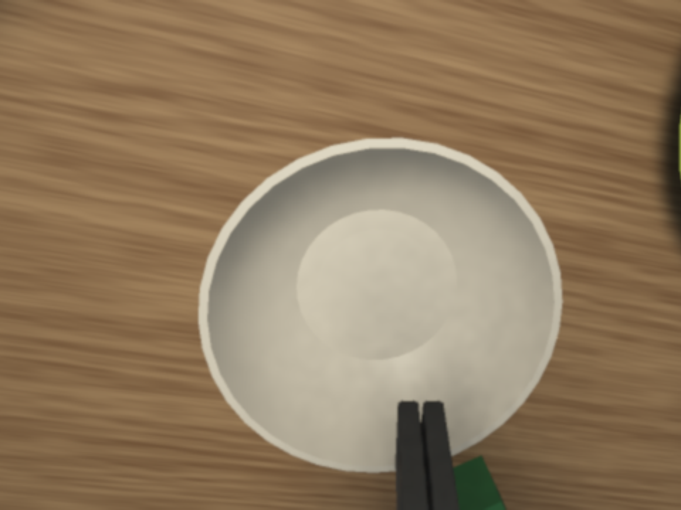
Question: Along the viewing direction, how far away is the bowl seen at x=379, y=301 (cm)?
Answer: 20.3

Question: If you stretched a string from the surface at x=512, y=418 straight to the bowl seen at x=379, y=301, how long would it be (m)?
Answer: 0.098

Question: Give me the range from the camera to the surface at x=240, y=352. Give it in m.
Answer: 0.183

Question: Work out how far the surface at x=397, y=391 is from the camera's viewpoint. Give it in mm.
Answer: 205

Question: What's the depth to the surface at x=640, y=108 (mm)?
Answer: 182

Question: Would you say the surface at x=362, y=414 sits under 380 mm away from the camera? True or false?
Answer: true

